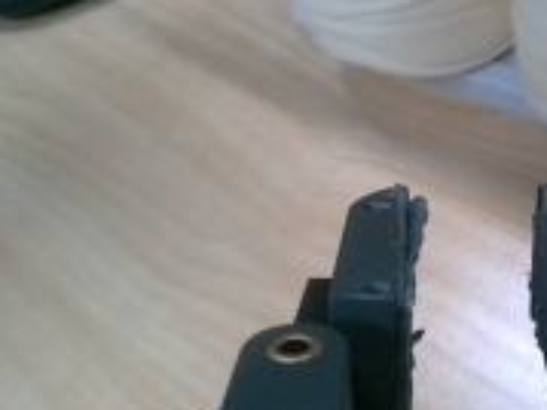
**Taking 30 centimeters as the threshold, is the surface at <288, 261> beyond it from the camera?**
No.

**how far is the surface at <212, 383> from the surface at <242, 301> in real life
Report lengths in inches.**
1.1 inches.

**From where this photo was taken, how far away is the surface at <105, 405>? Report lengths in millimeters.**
225 millimeters.

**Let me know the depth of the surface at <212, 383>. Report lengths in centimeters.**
20.9 centimeters.

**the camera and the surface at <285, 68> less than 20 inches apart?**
Yes.

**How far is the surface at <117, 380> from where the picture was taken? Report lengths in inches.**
9.0 inches.

